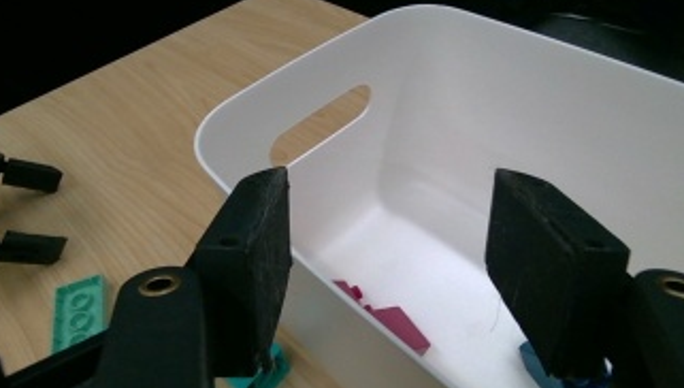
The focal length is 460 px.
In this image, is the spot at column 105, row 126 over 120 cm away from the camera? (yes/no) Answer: No.
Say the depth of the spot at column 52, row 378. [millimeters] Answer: 65 mm.
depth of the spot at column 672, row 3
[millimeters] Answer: 1311 mm.
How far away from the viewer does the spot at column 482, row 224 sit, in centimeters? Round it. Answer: 34 cm.
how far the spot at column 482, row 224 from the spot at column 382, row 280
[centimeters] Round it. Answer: 9 cm.
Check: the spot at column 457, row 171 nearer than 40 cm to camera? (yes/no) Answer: Yes.
